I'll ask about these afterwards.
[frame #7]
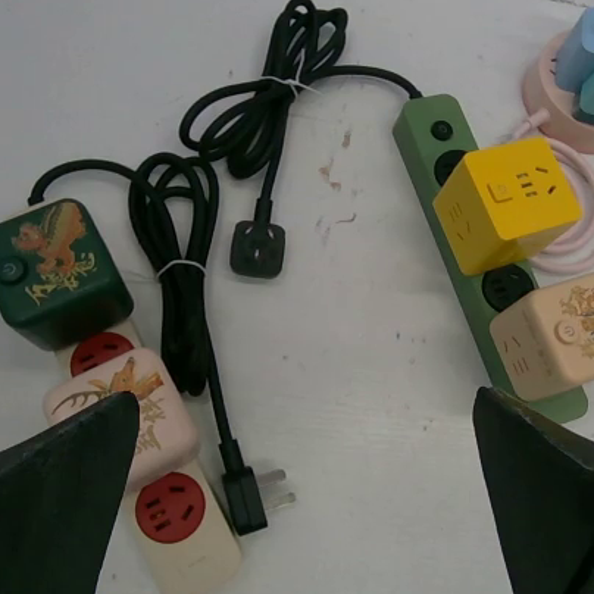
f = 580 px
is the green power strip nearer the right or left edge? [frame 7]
right

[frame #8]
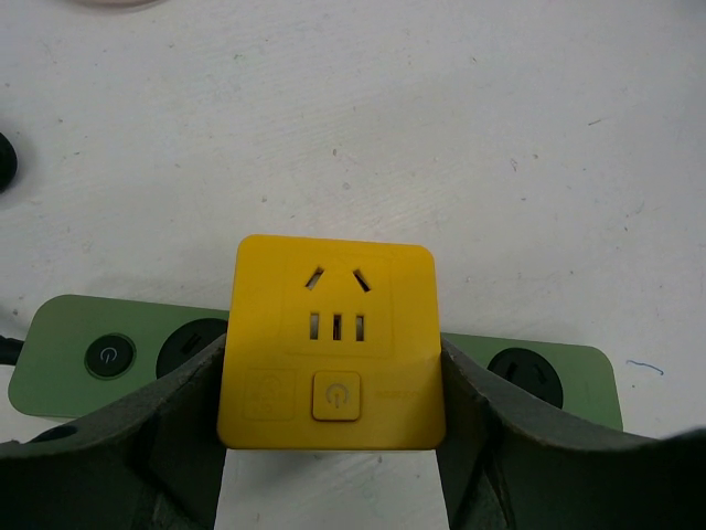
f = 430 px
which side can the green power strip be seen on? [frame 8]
left

